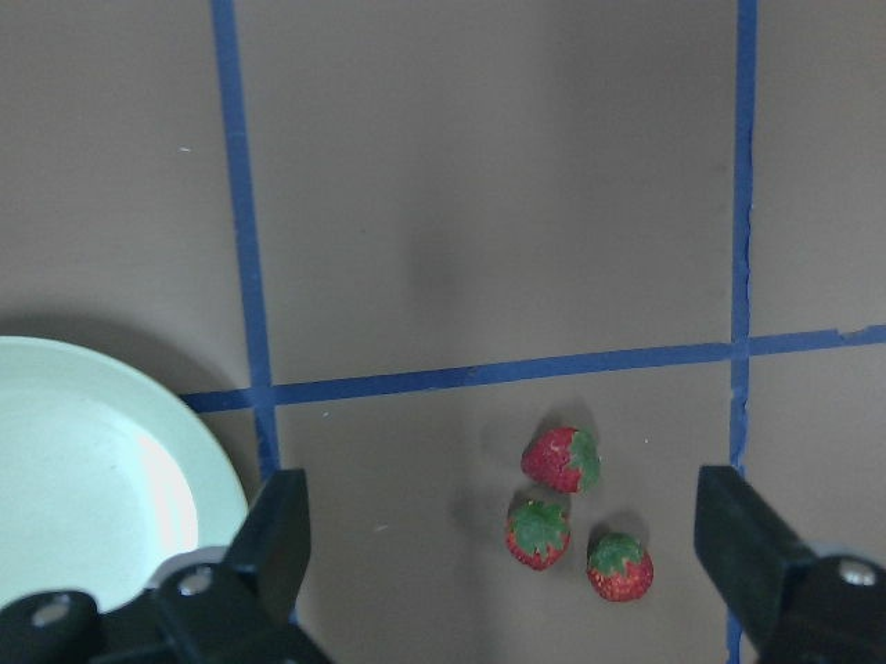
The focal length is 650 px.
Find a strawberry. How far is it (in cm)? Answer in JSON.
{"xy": [561, 459], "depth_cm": 30.2}
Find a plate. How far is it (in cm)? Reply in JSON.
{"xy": [118, 483], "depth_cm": 29.8}
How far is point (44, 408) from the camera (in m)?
0.29
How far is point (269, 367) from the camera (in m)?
0.30
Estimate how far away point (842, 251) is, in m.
0.33
